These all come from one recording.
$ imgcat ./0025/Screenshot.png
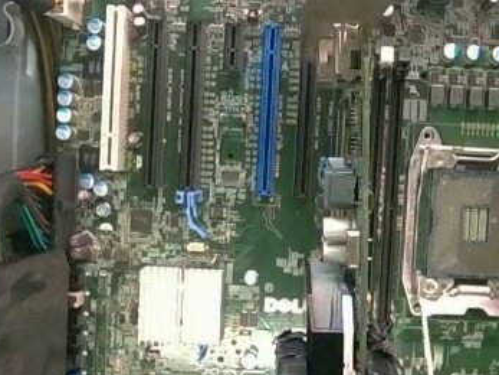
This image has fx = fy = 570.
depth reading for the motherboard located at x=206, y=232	31 centimeters
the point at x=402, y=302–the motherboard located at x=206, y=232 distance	11 centimeters
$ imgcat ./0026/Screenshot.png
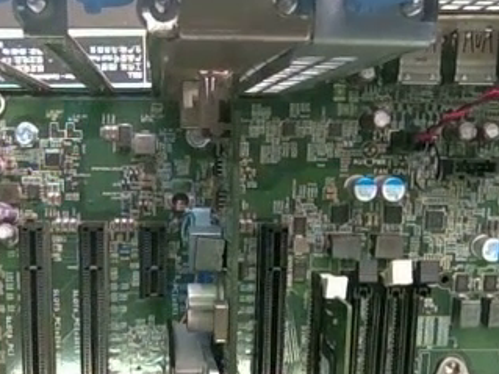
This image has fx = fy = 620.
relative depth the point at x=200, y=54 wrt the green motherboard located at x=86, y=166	-9 centimeters
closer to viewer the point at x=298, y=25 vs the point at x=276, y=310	the point at x=298, y=25
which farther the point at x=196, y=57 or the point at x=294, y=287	the point at x=294, y=287
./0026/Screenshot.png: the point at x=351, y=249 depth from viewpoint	22 centimeters
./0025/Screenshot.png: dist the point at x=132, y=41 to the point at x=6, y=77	7 centimeters
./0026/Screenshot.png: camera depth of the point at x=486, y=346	23 centimeters
